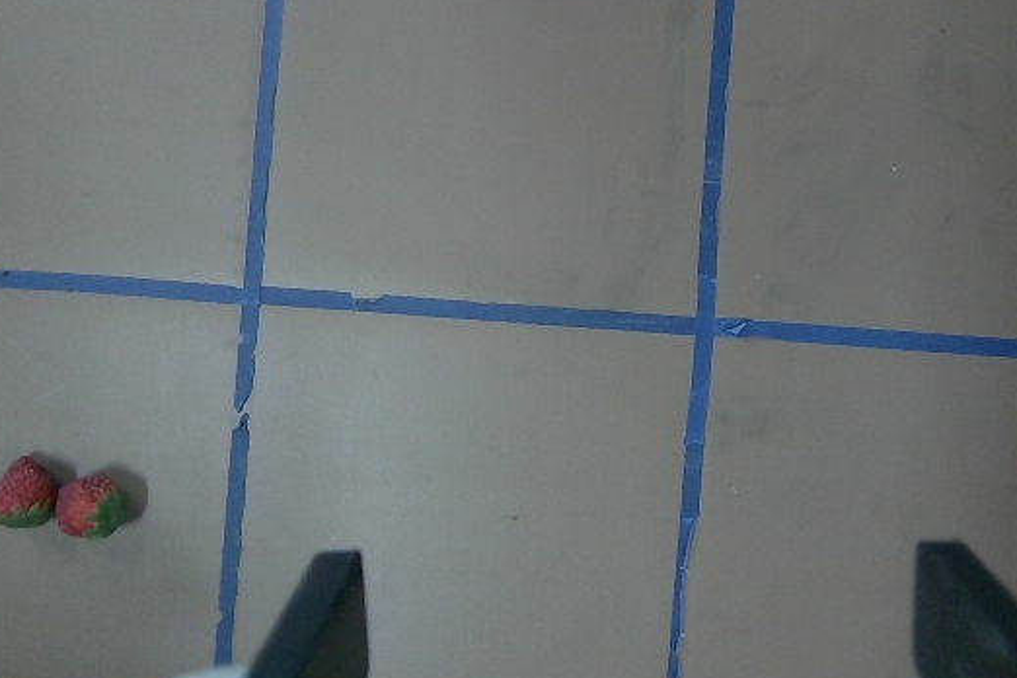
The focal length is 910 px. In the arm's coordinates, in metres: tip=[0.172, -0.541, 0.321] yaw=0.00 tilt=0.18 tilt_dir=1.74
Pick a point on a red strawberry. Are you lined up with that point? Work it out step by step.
Red strawberry: at (24, 493)
Where the gripper would land: (616, 395)
Error right in the picture: about -0.308 m
Error up in the picture: about -0.043 m
Picture right, in the arm's axes = (cos(yaw), sin(yaw)) = (cos(0.00), sin(0.00)) = (1.000, 0.000)
Picture up, in the arm's axes = (-sin(yaw), cos(yaw)) = (0.000, 1.000)
Move = error right * picture right + error up * picture up = -0.308 * (1.000, 0.000) + (-0.043) * (0.000, 1.000) = (-0.308, -0.043) m
Goal = tip + move = (0.172, -0.541) + (-0.308, -0.043) = (-0.136, -0.584) m
Length of the move = sqrt((-0.308)^2 + (-0.043)^2) = 0.311 m
Lined up (within 0.02 m)? 0.311 >= 0.02, so no
